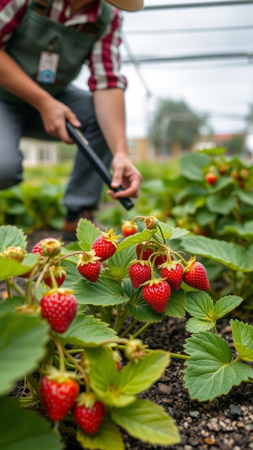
max dimension of the black handheld tool	0.29 meters
the id badge breadth	0.06 meters
the id badge long side	0.09 meters
distance from camera to the brown leather shoe	2.08 meters
